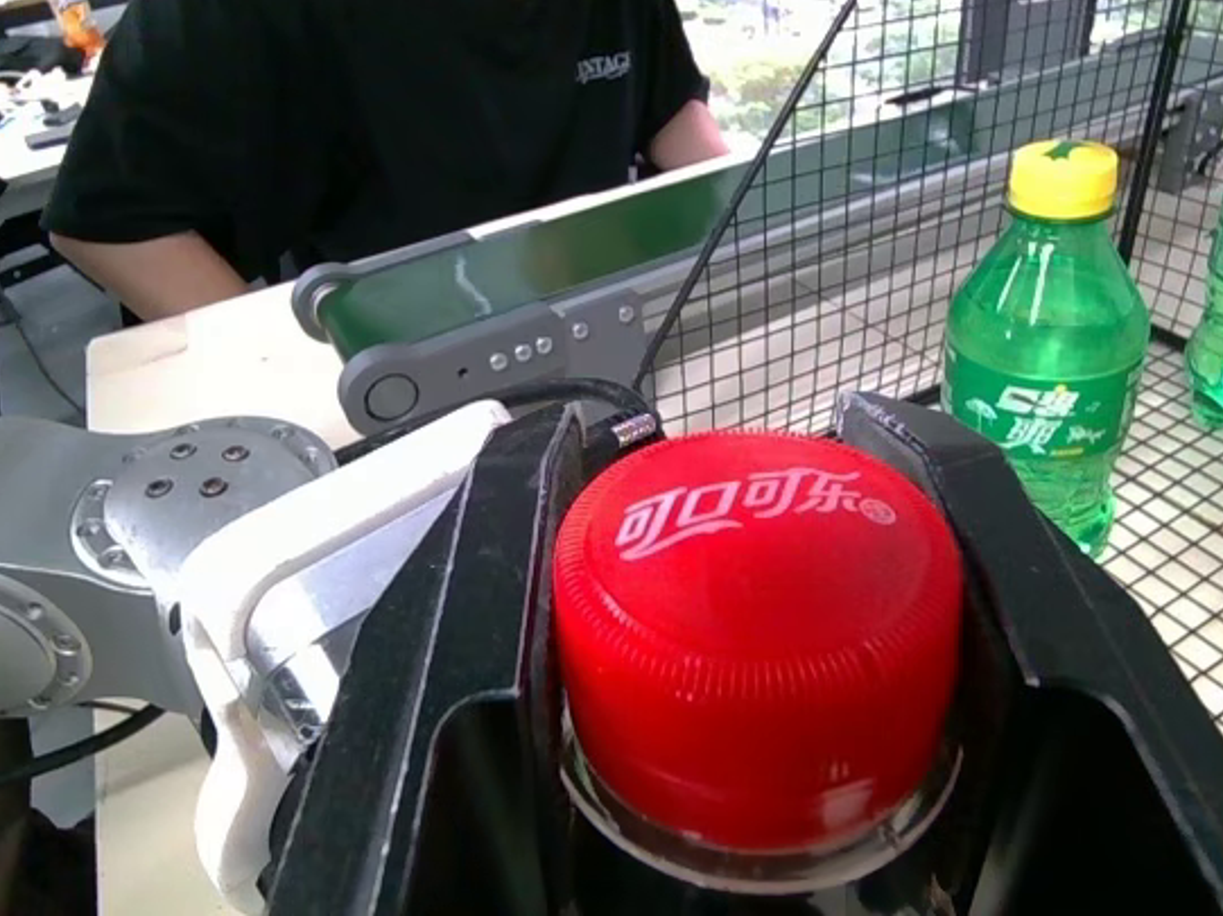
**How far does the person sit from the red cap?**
0.736 metres

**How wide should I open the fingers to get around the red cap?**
0.028 metres

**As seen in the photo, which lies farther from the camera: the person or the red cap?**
the person

